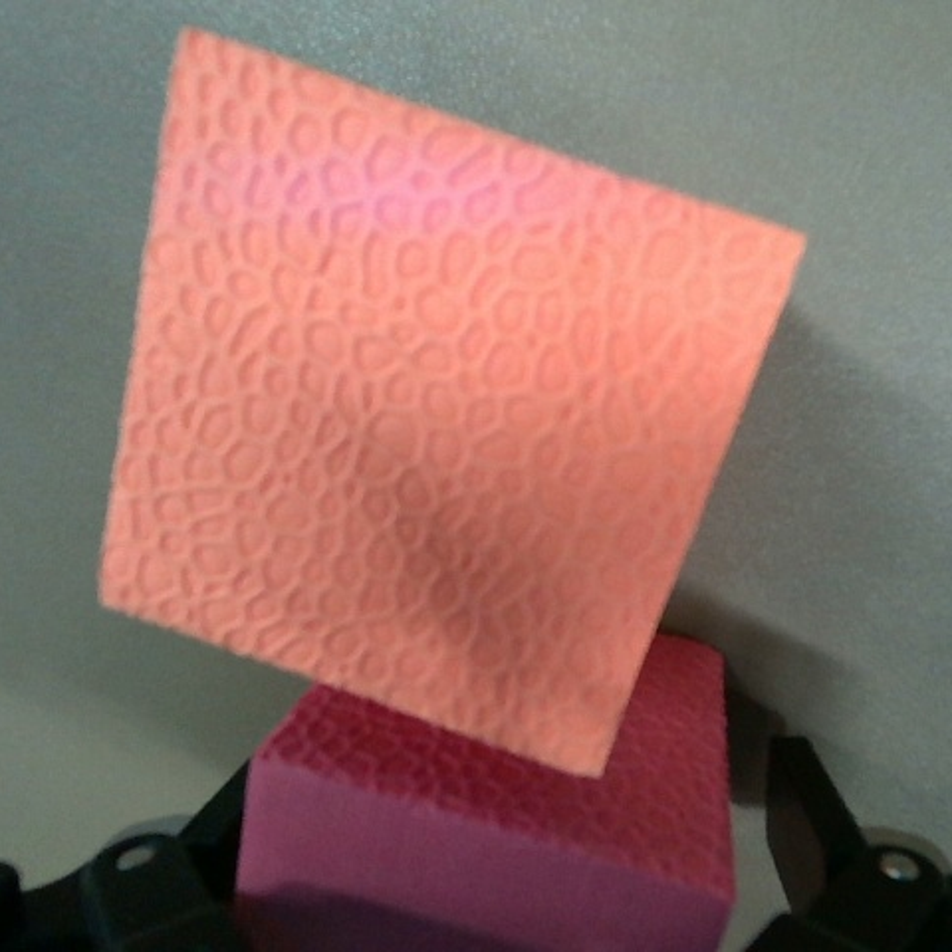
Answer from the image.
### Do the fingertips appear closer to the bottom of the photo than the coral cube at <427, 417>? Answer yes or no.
yes

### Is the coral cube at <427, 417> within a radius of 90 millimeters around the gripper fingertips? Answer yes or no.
no

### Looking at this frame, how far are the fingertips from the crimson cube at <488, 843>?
0.08 meters

